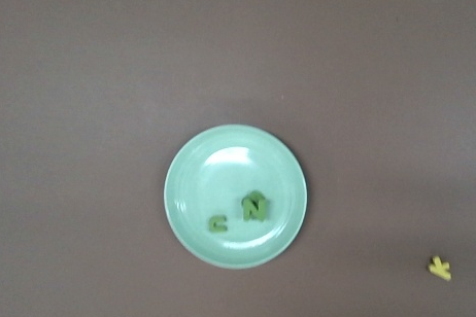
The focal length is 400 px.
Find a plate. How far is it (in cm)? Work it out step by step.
Location: (233, 163)
Edges: (235, 125), (235, 268)
Span in the image = 268 - 125 = 143 px
True span ≈ 20.2 cm
Distance = focal length × true span / span in the image = 400 × 20.2 / 143 = 56.5 cm
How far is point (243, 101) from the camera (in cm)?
56.2
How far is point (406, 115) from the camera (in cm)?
55.5
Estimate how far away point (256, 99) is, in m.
0.561
